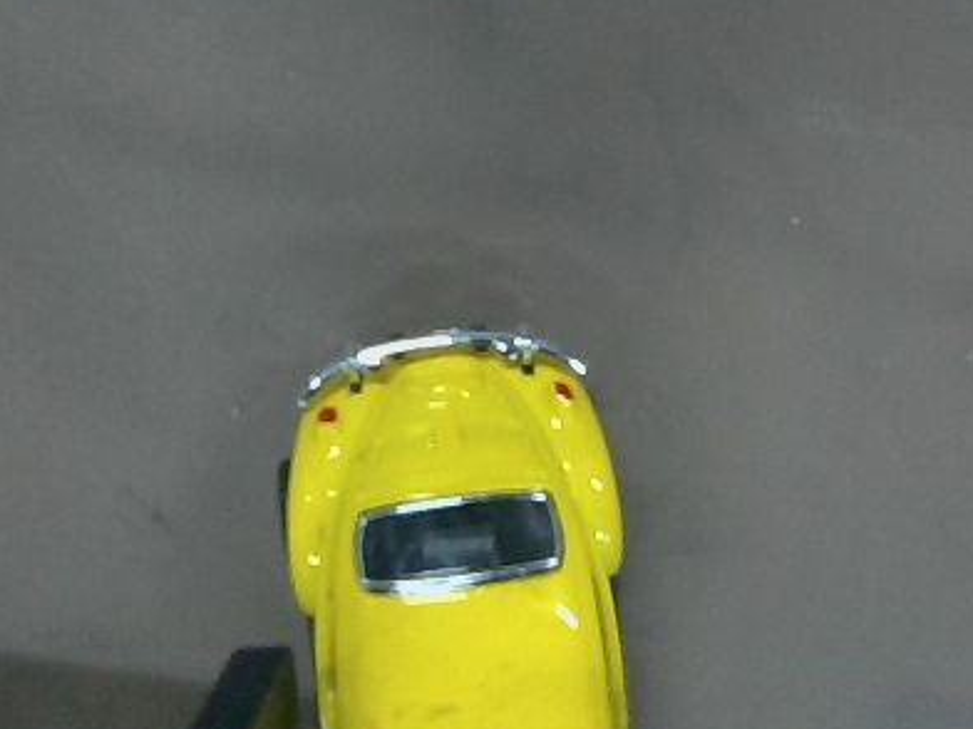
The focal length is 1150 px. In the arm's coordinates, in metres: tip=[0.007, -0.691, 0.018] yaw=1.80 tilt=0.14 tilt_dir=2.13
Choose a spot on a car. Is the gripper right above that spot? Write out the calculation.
Car: pixel (452, 497)
Where the gripper would land: (638, 665)
Gap right in the image: about -0.024 m
Gap up in the image: about 0.028 m
Image right, in the arm's axes = (cos(yaw), sin(yaw)) = (cos(1.80), sin(1.80)) = (-0.227, 0.974)
Image up, in the arm's axes = (-sin(yaw), cos(yaw)) = (-0.974, -0.227)
Move = gap right * image right + gap up * image up = -0.024 * (-0.227, 0.974) + 0.028 * (-0.974, -0.227) = (-0.022, -0.030) m
Target = tip + move = (0.007, -0.691) + (-0.022, -0.030) = (-0.015, -0.721) m
Length of the move = sqrt((-0.022)^2 + (-0.030)^2) = 0.037 m
Lined up (within 0.02 m)? 0.037 >= 0.02, so no
